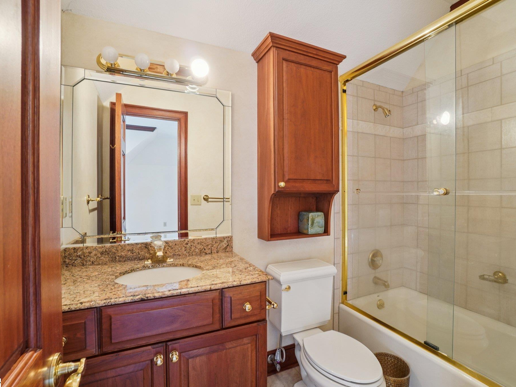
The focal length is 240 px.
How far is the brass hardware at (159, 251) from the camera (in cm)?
129.6
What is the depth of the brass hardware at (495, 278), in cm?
160.7
